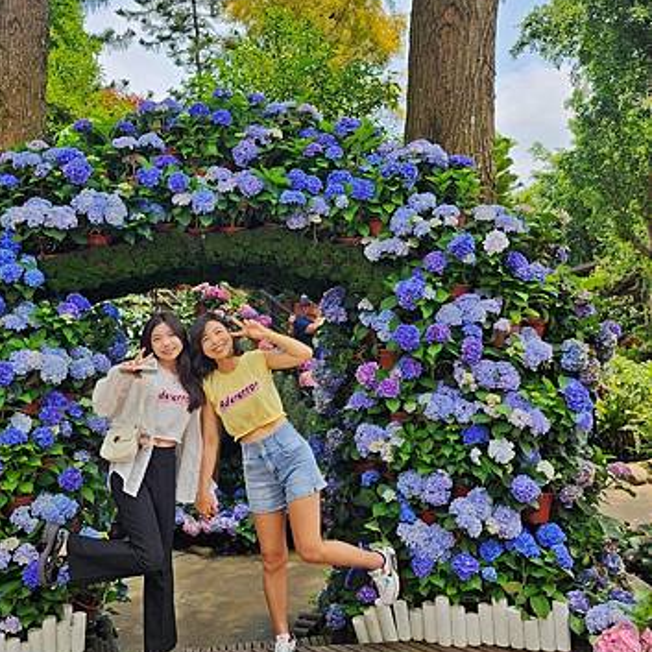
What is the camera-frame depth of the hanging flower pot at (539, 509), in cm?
374.0
